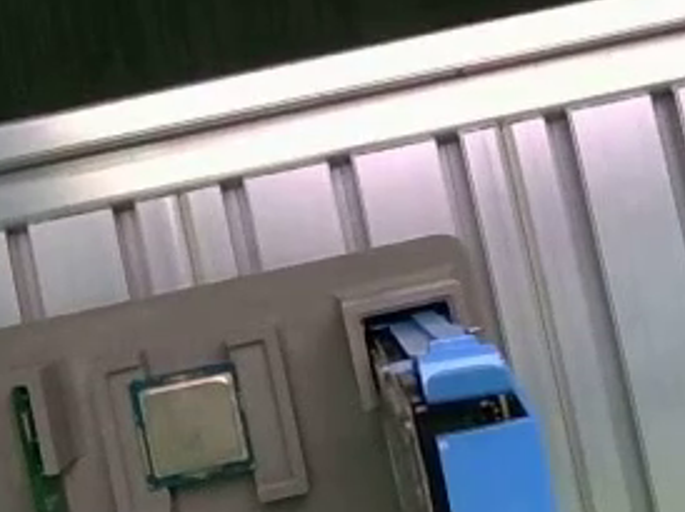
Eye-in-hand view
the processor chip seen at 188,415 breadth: 0.033 m
